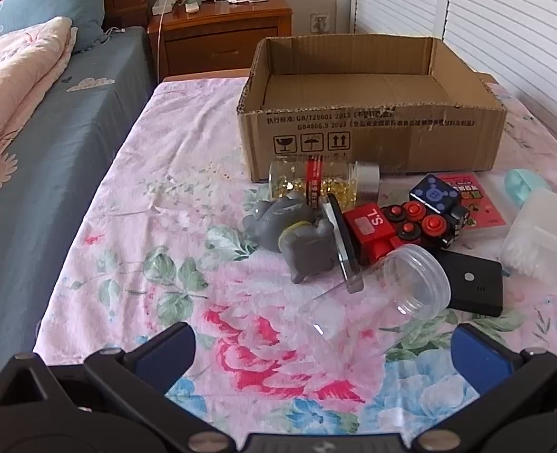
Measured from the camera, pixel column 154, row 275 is 12.1 in away.
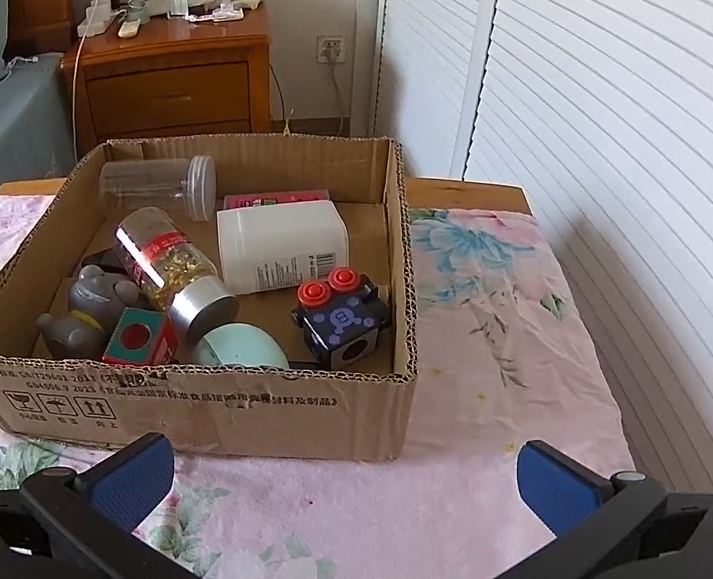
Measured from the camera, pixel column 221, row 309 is 12.2 in away.
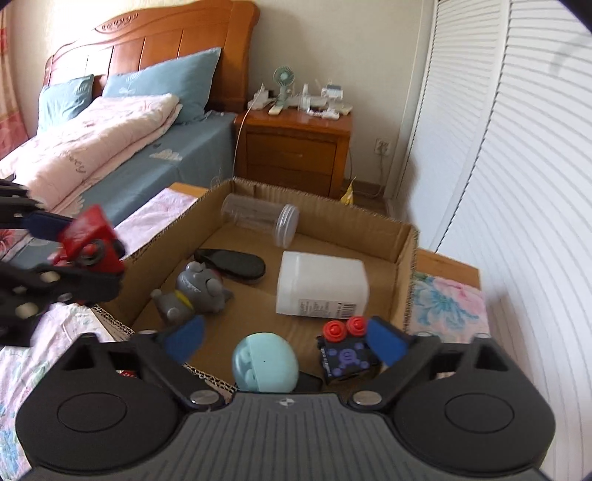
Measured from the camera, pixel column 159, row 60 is 41.3 in away.
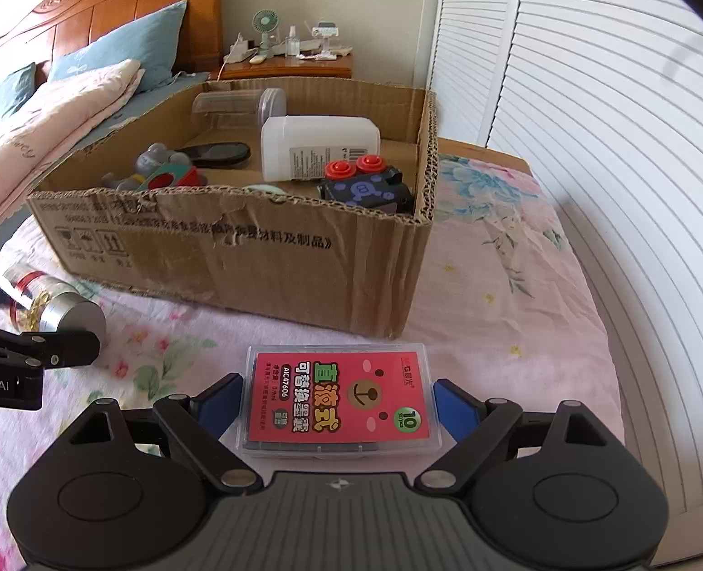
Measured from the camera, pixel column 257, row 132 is 12.2 in away.
